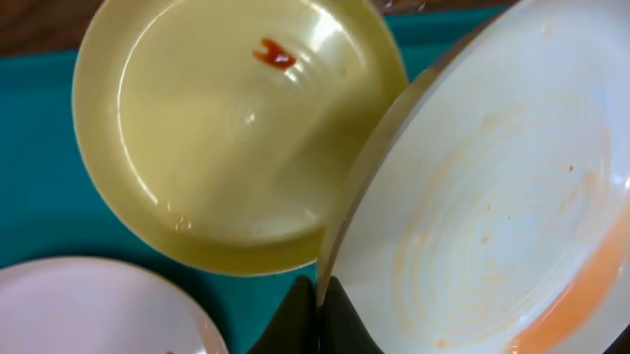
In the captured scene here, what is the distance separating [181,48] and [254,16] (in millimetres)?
47

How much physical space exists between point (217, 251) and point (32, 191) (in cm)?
12.2

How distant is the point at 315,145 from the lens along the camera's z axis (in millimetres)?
211

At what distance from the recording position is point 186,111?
0.198 m

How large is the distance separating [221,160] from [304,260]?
3.32 inches

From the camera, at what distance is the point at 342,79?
205mm

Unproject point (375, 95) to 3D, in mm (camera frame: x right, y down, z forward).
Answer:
(38, -53, 208)

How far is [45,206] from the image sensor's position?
20.3cm

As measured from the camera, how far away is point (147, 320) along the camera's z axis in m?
0.211

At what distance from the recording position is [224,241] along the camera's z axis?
8.34 inches

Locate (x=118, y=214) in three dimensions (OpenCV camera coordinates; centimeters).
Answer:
(-12.0, 2.3, 19.2)

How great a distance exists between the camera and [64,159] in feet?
0.659

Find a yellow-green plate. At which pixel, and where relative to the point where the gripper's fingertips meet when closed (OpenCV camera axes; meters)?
[226,138], offset (-0.056, -0.059, 0.110)

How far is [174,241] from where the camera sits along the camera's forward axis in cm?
20.5

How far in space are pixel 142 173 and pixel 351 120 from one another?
13.8 cm
